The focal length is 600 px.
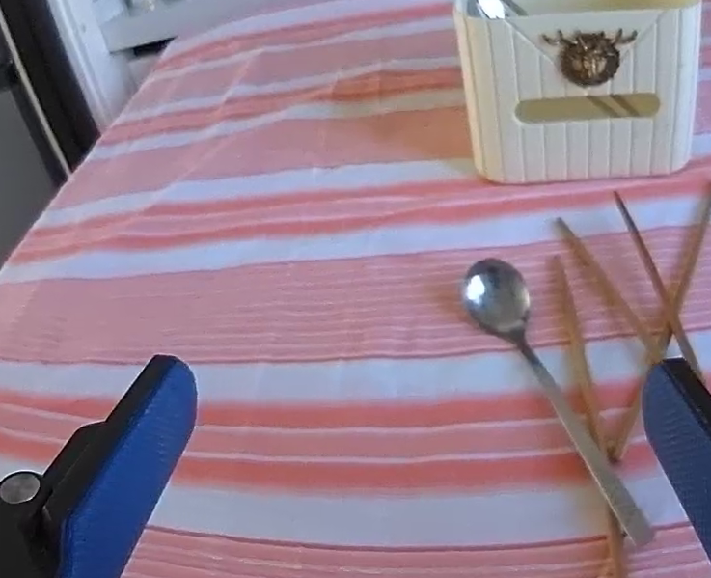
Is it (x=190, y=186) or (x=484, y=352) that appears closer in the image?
(x=484, y=352)

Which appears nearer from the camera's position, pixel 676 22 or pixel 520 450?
pixel 520 450

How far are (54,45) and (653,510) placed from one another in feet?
3.102

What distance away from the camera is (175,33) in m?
0.821

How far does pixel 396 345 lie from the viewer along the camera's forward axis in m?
0.325

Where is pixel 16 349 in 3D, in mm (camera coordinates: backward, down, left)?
(-390, 53, 251)

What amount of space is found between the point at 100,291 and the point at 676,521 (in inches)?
15.47

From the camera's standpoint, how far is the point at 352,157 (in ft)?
1.535

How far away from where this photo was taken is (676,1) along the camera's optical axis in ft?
1.094

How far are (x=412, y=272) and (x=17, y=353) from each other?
0.291 meters

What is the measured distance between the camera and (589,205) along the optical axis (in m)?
0.366

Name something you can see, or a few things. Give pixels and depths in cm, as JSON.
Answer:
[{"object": "metal spoon", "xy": [523, 353], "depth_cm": 29.9}, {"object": "cream ribbed box", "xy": [581, 73], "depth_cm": 33.0}]

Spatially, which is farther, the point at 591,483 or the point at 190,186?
the point at 190,186

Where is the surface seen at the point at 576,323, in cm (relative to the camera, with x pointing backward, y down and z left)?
(-30.4, 2.1, -11.7)

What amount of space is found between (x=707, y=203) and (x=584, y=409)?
0.179 m

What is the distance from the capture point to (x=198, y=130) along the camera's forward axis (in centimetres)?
57.4

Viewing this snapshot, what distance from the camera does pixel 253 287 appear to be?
385 mm

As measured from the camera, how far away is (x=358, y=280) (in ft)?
1.210
